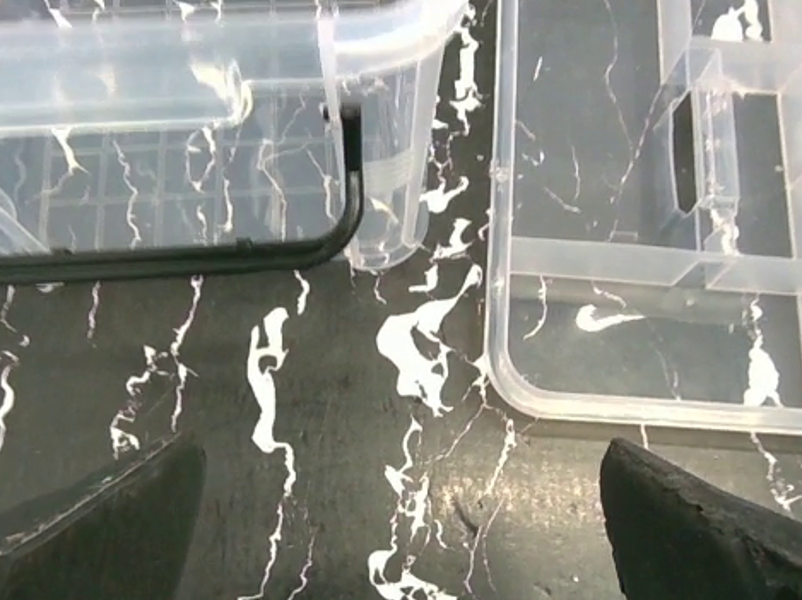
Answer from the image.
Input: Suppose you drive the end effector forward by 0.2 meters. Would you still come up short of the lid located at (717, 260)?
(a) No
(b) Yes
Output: (a) No
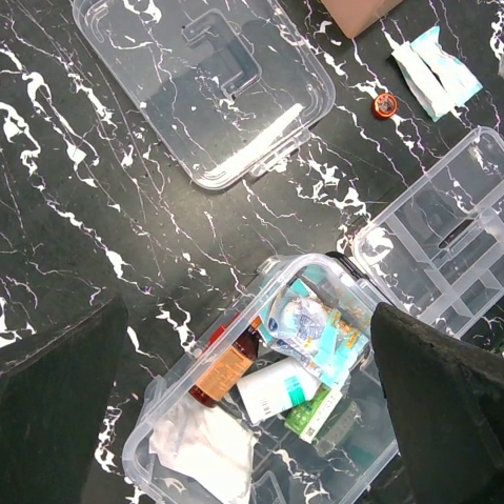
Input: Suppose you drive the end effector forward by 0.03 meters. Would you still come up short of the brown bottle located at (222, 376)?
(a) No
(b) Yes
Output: (b) Yes
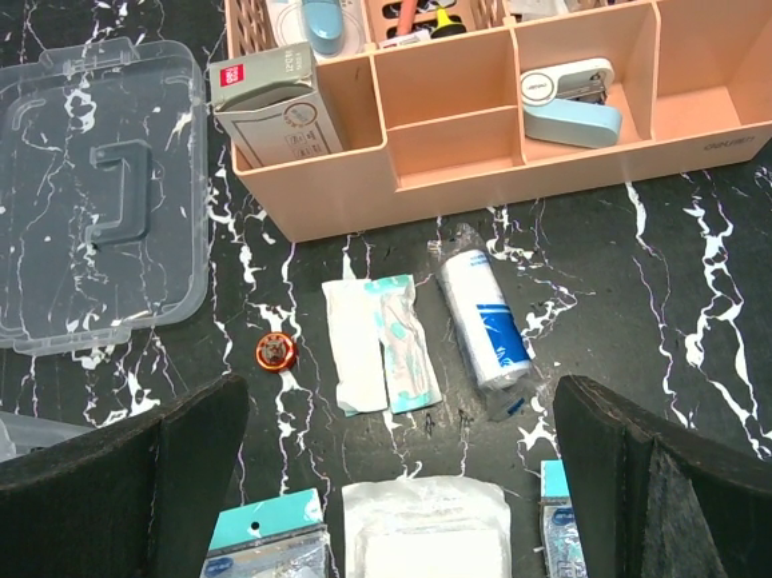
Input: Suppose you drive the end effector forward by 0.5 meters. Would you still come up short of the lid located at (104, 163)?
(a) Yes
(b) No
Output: (b) No
